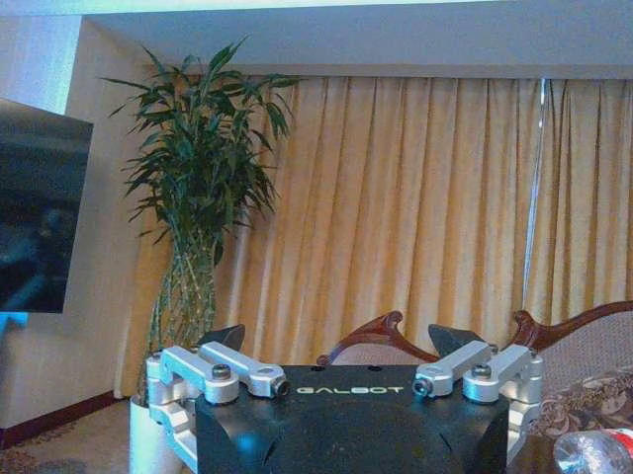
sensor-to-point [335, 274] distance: 2.45 metres
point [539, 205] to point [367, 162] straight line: 1.04 metres
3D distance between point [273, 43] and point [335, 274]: 1.39 metres
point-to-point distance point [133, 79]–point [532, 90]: 2.46 metres
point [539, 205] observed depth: 2.24 metres
